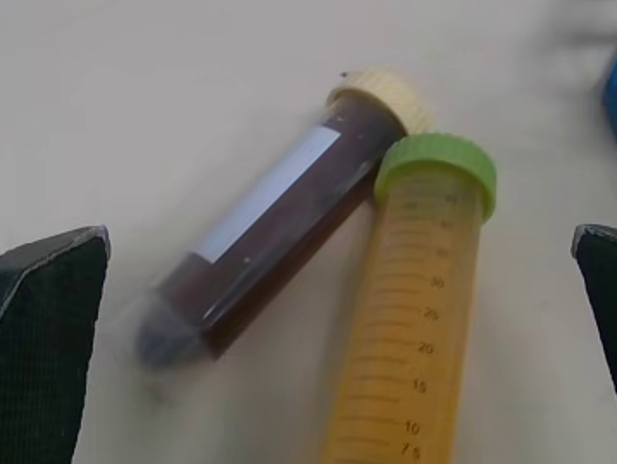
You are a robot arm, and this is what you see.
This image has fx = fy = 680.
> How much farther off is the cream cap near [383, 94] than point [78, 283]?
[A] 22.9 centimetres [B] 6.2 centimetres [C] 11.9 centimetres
C
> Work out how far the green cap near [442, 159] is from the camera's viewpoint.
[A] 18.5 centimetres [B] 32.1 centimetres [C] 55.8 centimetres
A
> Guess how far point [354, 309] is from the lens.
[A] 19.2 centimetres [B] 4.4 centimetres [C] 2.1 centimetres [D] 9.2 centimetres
A
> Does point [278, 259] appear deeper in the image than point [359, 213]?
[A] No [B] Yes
A
